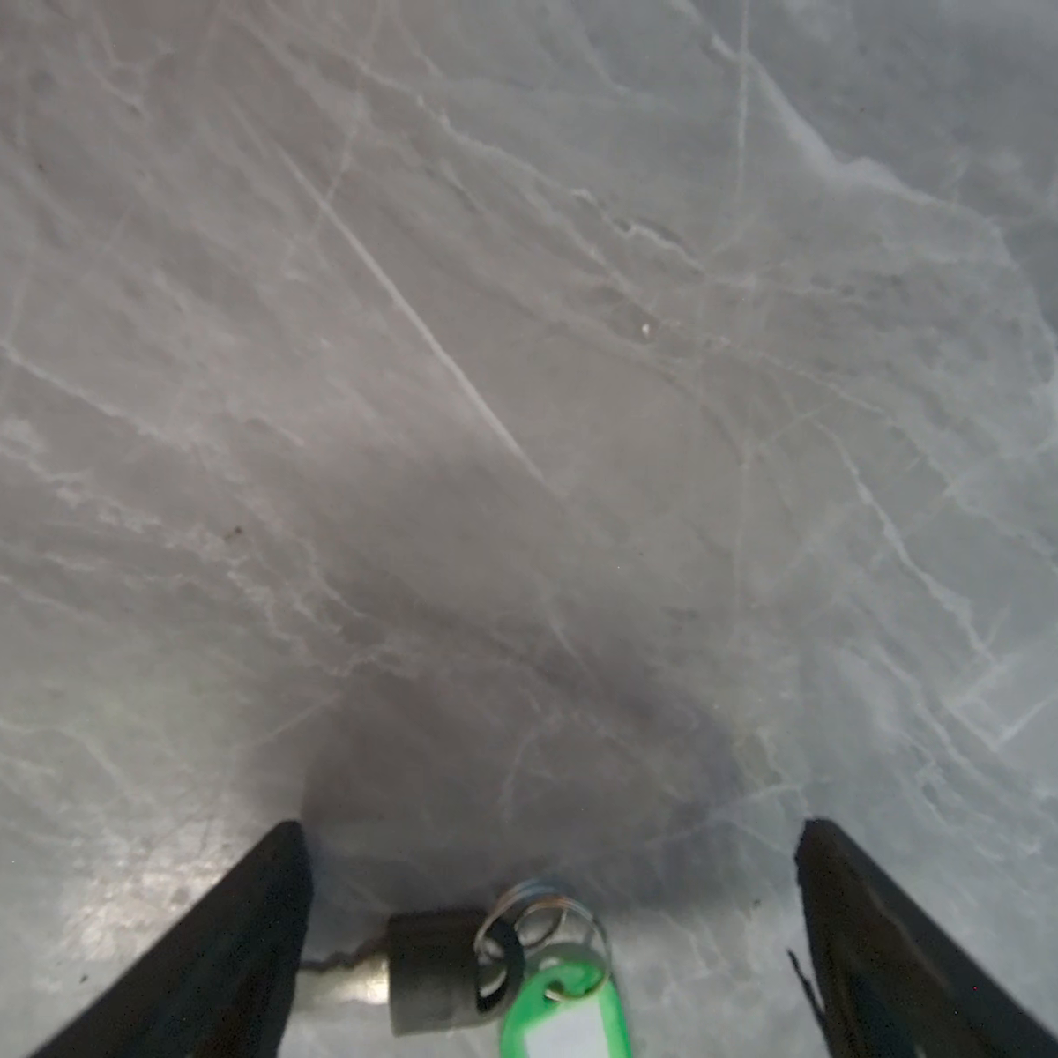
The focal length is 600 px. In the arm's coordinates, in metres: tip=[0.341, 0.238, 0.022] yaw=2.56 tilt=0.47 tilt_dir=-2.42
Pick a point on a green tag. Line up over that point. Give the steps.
Green tag: at (566, 1023)
Spot straight below the gripper: (540, 814)
Error right in the image ≈ 0.004 m
Error up in the image ≈ -0.035 m
Image right, in the arm's axes = (cos(yaw), sin(yaw)) = (cos(2.56), sin(2.56)) = (-0.836, 0.549)
Image up, in the arm's axes = (-sin(yaw), cos(yaw)) = (-0.549, -0.836)
Move = error right × image right + error up × image up = 0.004 × (-0.836, 0.549) + (-0.035) × (-0.549, -0.836) = (0.016, 0.031) m
Target = tip + move = (0.341, 0.238) + (0.016, 0.031) = (0.357, 0.269) m
Distance to move = √(0.016² + 0.031²) = 0.035 m
Lined up before the move (within 0.02 m)? 0.035 ≥ 0.02, so no
